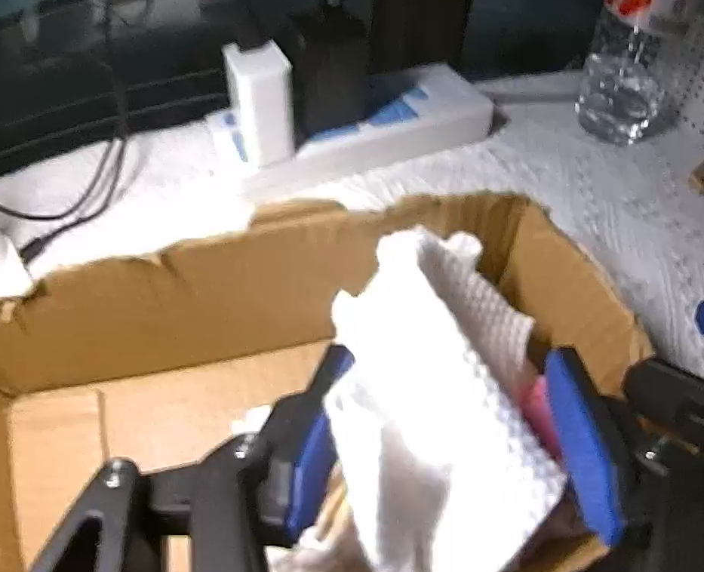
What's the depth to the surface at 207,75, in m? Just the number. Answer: 0.35
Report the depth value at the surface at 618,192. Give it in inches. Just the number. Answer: 11
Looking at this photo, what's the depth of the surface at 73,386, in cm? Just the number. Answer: 18
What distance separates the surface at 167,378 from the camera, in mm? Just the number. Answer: 192
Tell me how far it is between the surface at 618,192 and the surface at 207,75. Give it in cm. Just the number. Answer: 34
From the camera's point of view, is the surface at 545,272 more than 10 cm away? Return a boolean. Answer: true
